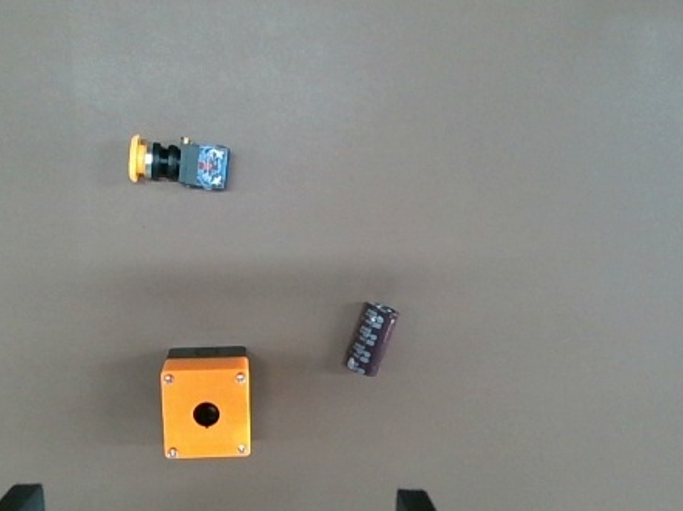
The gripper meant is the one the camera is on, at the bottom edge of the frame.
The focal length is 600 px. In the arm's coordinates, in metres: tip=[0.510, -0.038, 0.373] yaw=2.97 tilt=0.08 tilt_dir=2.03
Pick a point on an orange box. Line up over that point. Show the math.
Orange box: at (204, 380)
Going straight down, the gripper lands at: (229, 279)
Offset right in the picture ≈ -0.021 m
Offset up in the picture ≈ -0.074 m
Picture right, in the arm's axes = (cos(yaw), sin(yaw)) = (cos(2.97), sin(2.97)) = (-0.985, 0.171)
Picture up, in the arm's axes = (-sin(yaw), cos(yaw)) = (-0.171, -0.985)
Move = offset right · picture right + offset up · picture up = -0.021 · (-0.985, 0.171) + (-0.074) · (-0.171, -0.985) = (0.033, 0.069) m
Target = tip + move = (0.510, -0.038) + (0.033, 0.069) = (0.543, 0.031) m
Distance to move = √(0.033² + 0.069²) = 0.076 m
Lined up already (within 0.02 m)? 0.076 ≥ 0.02, so no
